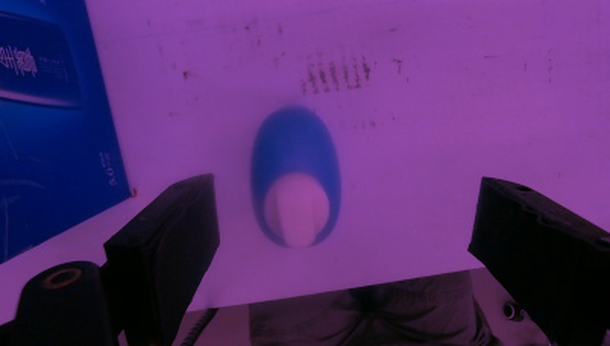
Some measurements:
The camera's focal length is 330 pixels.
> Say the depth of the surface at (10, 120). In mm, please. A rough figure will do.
Approximately 213 millimeters
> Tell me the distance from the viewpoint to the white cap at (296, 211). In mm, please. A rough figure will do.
Approximately 156 millimeters
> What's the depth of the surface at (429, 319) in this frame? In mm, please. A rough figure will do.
Approximately 501 millimeters
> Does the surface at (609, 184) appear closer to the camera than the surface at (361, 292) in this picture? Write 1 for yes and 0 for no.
1
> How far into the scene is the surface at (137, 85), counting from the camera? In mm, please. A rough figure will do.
Approximately 328 millimeters
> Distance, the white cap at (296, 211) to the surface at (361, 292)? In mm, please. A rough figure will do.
Approximately 480 millimeters
